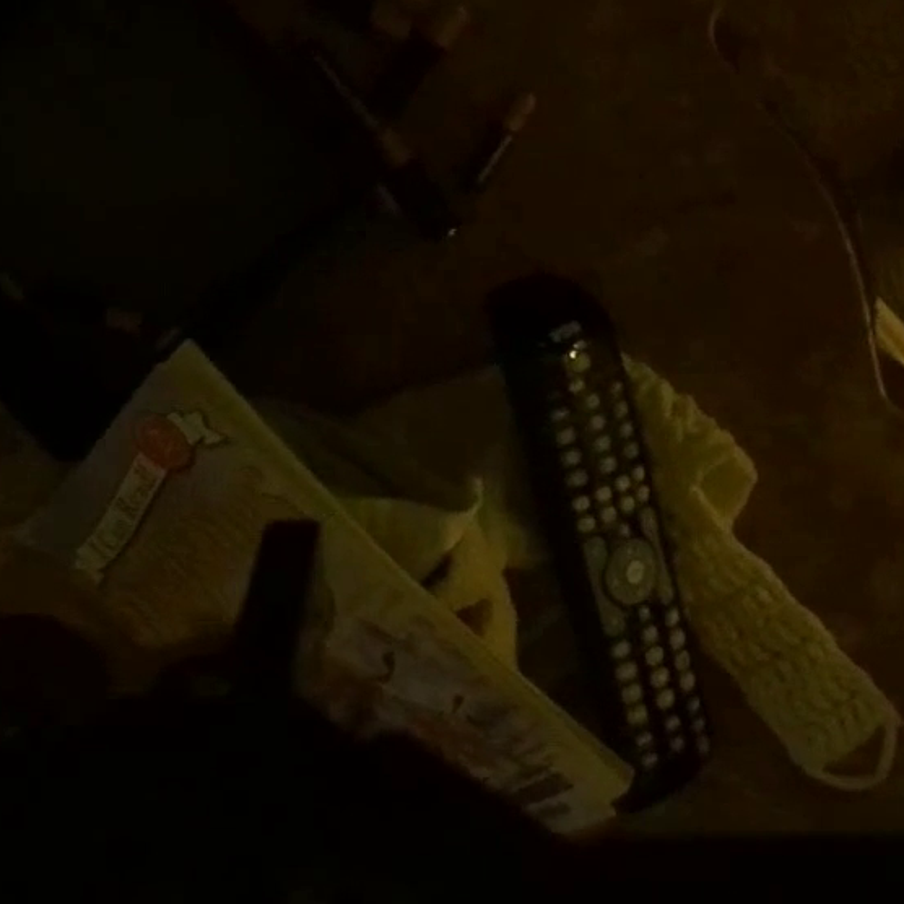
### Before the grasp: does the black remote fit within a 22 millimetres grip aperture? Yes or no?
no

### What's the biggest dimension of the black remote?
206 millimetres

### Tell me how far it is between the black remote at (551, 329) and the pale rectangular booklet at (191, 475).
143 millimetres

